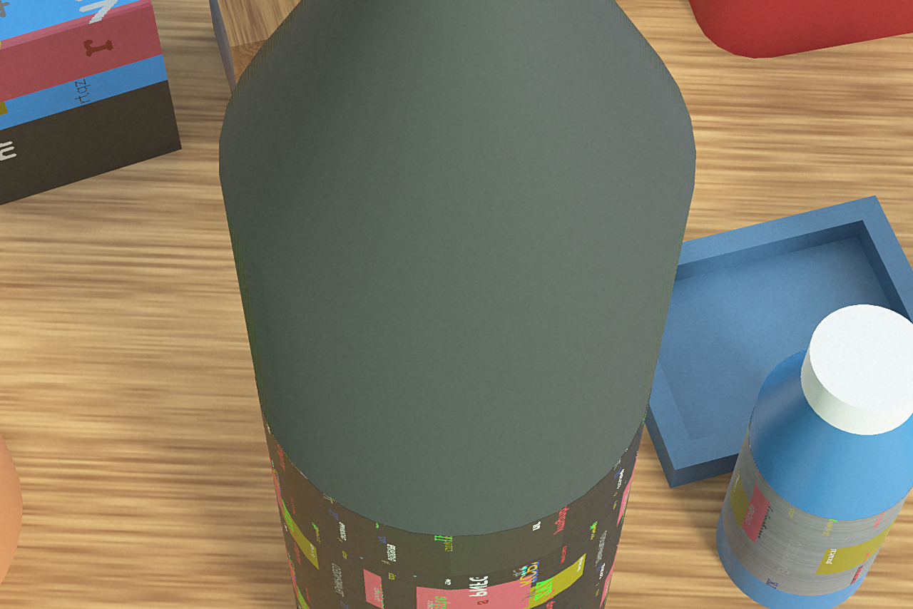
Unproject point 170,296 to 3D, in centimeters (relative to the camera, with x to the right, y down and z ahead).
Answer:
(-9.3, -0.3, 58.9)

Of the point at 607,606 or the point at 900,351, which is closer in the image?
the point at 900,351

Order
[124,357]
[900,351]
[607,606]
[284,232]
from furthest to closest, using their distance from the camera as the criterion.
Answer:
1. [124,357]
2. [607,606]
3. [900,351]
4. [284,232]

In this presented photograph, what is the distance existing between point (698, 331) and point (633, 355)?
239 mm

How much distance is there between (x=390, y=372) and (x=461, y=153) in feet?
0.16

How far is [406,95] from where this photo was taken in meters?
0.29

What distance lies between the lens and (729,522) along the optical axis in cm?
52.4

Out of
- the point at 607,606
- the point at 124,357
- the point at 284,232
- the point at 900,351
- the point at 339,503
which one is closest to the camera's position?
the point at 284,232

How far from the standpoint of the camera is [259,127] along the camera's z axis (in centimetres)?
31.7

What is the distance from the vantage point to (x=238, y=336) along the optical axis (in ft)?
1.91

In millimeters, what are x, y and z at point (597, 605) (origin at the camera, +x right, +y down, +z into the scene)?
(36, 78, 469)

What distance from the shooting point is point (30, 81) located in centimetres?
56.1

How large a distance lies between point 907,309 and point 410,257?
1.016 ft

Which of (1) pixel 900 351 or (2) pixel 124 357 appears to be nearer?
(1) pixel 900 351

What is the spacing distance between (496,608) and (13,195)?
10.48 inches

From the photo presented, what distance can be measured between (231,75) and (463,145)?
12.86 inches

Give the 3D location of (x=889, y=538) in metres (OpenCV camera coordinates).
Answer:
(0.131, 0.070, 0.548)

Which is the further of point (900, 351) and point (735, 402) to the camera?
point (735, 402)

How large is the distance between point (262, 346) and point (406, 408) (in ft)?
0.12

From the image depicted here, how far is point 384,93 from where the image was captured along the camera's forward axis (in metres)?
0.29

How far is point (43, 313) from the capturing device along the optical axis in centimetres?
58.5

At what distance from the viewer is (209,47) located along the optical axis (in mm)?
642

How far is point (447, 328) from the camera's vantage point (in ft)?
1.01
